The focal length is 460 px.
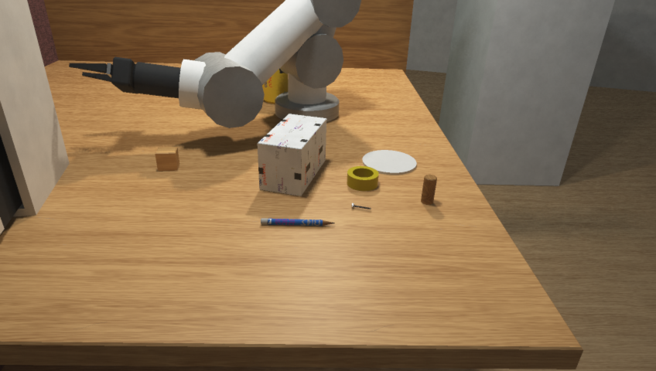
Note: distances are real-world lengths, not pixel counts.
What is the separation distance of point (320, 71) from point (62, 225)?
1.722ft

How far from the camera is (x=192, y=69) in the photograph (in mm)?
749

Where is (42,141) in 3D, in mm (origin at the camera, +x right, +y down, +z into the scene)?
(-399, -61, 642)

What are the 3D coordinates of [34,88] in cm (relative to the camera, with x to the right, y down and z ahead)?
(-40.1, -13.3, 62.7)

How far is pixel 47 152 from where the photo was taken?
65.6cm

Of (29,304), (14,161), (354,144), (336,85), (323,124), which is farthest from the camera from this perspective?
(336,85)

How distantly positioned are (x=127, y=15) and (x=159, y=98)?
1.317 ft

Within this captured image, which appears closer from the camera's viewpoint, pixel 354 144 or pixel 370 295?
pixel 370 295

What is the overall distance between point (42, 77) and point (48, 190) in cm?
16.2

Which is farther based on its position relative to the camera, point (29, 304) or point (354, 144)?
point (354, 144)

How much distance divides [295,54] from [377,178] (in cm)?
32.3

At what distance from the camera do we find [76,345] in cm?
41.7

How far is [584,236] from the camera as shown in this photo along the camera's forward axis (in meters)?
1.720

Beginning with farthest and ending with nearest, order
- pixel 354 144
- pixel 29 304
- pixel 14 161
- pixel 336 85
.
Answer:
pixel 336 85 → pixel 354 144 → pixel 14 161 → pixel 29 304

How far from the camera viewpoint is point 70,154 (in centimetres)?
77.0

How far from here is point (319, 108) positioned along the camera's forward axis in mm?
918

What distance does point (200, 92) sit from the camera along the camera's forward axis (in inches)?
29.00

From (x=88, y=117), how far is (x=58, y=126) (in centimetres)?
24.2

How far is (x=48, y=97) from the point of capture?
0.674 metres

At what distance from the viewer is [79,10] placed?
1.275 metres

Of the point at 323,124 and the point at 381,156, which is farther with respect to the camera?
the point at 381,156

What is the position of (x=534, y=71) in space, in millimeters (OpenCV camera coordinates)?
(824, -454, 1825)

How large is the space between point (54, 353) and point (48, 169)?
1.074 ft
